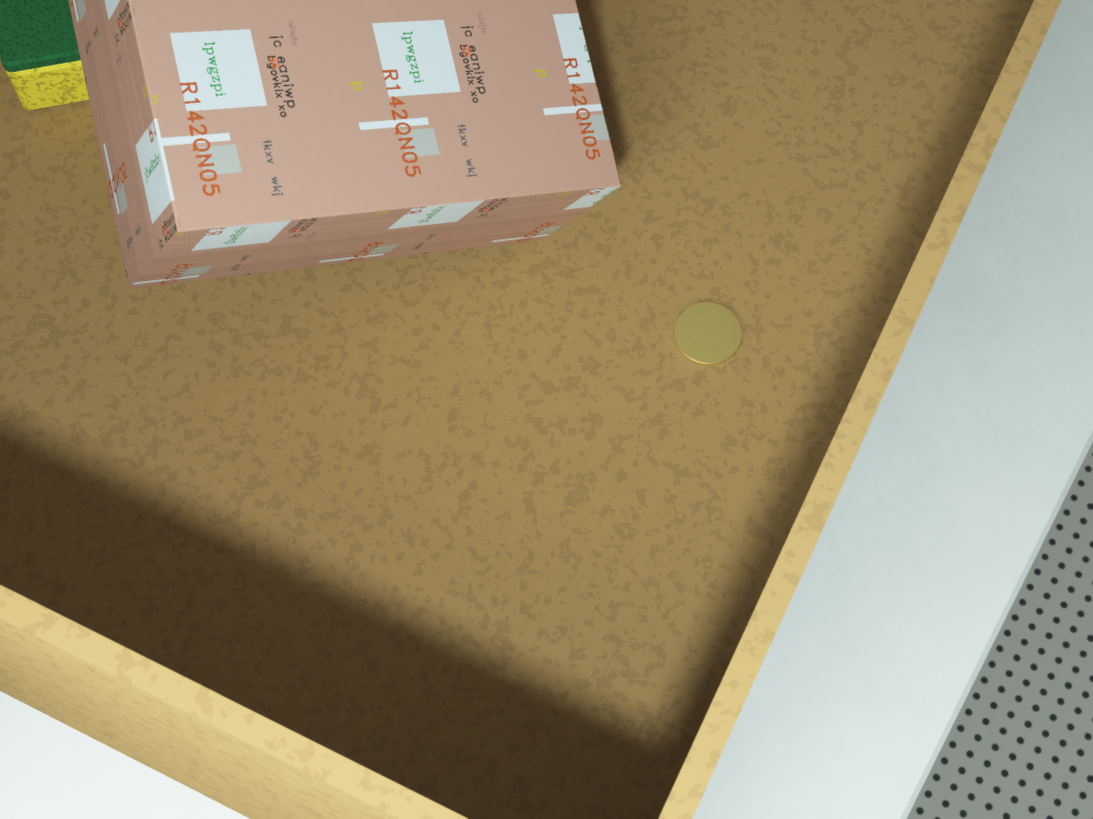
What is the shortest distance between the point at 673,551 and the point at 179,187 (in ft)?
0.677

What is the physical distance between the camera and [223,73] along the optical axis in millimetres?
536

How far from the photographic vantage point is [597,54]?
68.0cm

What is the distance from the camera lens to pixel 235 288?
0.638m

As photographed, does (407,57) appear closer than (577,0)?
Yes

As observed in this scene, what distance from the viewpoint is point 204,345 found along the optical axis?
629mm

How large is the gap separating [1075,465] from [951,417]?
0.046 metres

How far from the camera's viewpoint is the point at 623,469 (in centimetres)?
61.3

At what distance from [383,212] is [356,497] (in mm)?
108

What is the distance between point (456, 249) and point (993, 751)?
93.4cm

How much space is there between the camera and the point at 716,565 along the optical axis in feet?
1.966

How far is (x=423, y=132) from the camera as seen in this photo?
0.563 m

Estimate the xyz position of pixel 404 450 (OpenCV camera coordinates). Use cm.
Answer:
(-4.9, 1.4, 61.4)

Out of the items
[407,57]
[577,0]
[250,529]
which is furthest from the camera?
[577,0]

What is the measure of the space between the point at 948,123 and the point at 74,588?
14.31 inches

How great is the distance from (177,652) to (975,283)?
1.030 feet

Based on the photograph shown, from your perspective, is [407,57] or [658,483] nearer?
[407,57]

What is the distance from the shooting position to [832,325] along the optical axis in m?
0.635

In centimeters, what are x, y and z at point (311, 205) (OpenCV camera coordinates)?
(-7.2, -6.3, 54.0)

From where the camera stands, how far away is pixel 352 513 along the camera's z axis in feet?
1.985

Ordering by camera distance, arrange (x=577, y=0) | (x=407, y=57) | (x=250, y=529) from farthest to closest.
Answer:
(x=577, y=0) > (x=250, y=529) > (x=407, y=57)

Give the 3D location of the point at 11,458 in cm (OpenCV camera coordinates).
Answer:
(-18.6, 1.7, 61.1)

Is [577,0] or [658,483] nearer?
[658,483]
